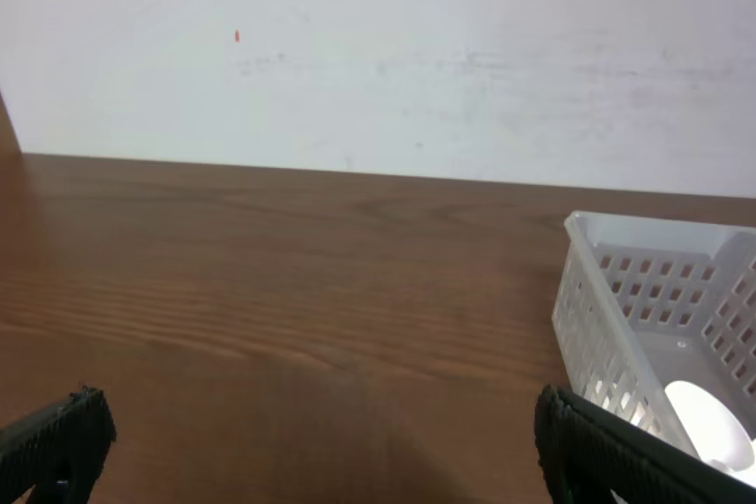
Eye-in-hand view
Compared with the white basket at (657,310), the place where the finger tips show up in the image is lower.
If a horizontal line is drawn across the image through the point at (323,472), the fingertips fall above it.
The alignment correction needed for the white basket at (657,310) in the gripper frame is 257 millimeters to the right and 116 millimeters down.
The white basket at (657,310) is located 355 millimeters from the end effector's fingertips.
